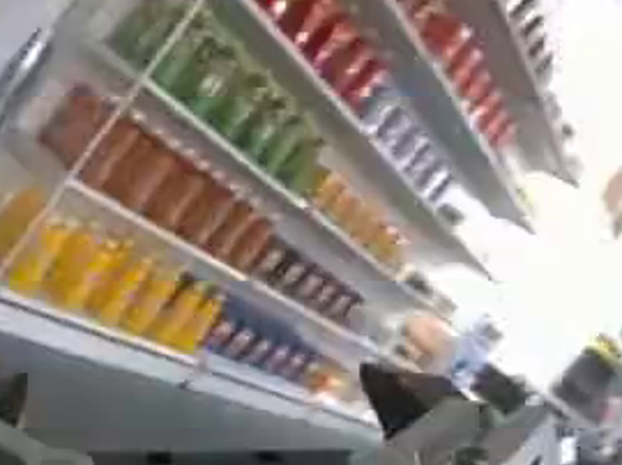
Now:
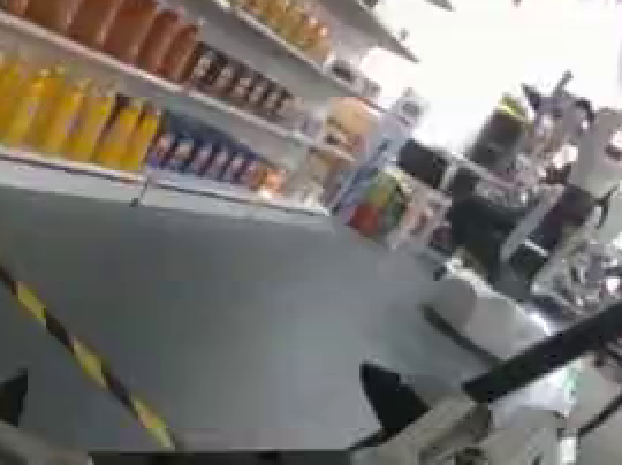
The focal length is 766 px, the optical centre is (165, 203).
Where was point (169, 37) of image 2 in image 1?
[241, 228]
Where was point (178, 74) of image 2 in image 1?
[246, 264]
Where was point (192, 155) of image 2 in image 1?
[251, 346]
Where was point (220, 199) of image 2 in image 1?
[275, 395]
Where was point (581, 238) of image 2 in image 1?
out of view
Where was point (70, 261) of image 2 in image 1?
[101, 436]
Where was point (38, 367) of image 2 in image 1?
out of view
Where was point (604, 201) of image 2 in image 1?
out of view
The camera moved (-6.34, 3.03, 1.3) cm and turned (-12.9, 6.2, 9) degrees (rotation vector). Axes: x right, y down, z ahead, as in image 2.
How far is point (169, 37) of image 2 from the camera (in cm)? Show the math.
In image 1: (241, 228)
Lens distortion: small
Corrected for the turn = (241, 228) rotated by (12.9, -6.2, -9) degrees = (148, 49)
Shift in x = 148 - 169 = -21 px
Pixels from centre = 148 - 165 = -17 px
Depth = (focal length * move right - pixels from centre * move ahead) / shift = (766 * (-6.34) - (-17) * 1.3) / (-21) = (-4856.44 - (-22.1)) / (-21) = -4834.34 / (-21) = 230.2 cm
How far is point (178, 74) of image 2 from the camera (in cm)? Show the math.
In image 1: (246, 264)
Lens distortion: small
Corrected for the turn = (246, 264) rotated by (12.9, -6.2, -9) degrees = (158, 84)
Shift in x = 158 - 178 = -20 px
Pixels from centre = 158 - 165 = -7 px
Depth = (focal length * move right - pixels from centre * move ahead) / shift = (766 * (-6.34) - (-7) * 1.3) / (-20) = (-4856.44 - (-9.1)) / (-20) = -4847.34 / (-20) = 242.4 cm
